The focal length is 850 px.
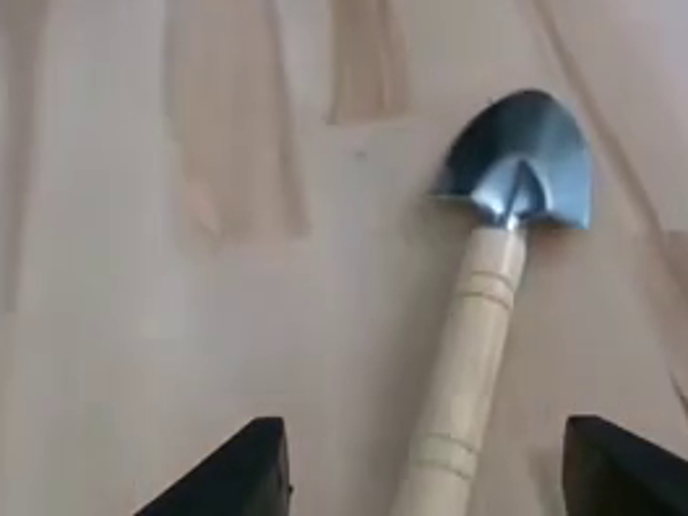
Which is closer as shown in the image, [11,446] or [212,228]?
[11,446]

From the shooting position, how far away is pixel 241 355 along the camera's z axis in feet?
0.754

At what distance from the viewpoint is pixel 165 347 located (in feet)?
0.761

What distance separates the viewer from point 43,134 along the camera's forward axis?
29.0 centimetres

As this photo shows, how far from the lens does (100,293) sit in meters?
0.245

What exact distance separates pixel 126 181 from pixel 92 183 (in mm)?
11

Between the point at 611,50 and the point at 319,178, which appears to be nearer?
the point at 319,178

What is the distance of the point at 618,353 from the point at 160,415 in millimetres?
122

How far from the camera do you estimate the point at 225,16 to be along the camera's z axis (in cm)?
32.9

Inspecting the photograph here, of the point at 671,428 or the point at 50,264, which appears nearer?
the point at 671,428

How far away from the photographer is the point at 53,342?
0.235 metres

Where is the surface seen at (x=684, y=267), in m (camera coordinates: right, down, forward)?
(0.098, 0.003, 0.243)

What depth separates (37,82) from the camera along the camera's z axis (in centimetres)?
30.8

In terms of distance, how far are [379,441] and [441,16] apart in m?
0.179

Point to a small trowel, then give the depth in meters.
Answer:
(478, 306), 0.222 meters

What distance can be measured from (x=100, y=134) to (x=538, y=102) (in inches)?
5.68

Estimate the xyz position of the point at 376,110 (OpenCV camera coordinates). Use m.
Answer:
(0.011, -0.049, 0.291)

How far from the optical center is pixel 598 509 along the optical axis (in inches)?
3.92
